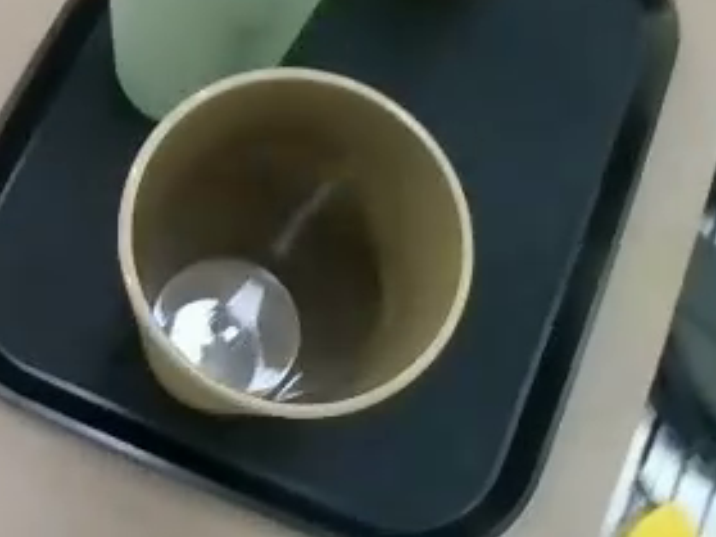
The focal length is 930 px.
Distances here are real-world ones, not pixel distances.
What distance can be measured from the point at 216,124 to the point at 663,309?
10.23 inches

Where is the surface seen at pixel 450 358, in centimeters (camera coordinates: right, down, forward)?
(3.8, 3.7, 38.3)

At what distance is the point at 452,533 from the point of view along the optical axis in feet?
1.203

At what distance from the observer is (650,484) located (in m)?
0.564

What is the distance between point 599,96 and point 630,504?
0.271 metres

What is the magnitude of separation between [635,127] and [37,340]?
0.285m

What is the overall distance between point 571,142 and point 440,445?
6.03 inches

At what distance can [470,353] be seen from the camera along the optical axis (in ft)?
1.265

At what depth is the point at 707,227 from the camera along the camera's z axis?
611mm

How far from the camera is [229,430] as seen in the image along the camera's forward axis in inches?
13.93

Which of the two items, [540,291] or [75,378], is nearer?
[75,378]

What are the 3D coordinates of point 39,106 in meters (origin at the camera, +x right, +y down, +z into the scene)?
(-0.126, -0.066, 0.353)

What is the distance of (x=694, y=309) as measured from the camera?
1.919ft

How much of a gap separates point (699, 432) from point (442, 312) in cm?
40.6

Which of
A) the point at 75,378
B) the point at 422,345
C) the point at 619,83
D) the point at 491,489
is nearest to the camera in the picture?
the point at 422,345

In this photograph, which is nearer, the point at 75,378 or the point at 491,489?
the point at 75,378

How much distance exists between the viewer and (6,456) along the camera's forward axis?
33.2 centimetres

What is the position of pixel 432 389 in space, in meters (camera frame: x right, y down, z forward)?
(0.031, 0.049, 0.377)

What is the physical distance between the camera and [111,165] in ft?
1.182

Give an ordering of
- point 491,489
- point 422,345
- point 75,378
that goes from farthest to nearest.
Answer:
point 491,489 → point 75,378 → point 422,345

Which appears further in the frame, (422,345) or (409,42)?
(409,42)

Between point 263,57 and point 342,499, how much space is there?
0.562ft

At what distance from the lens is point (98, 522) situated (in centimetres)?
33.7
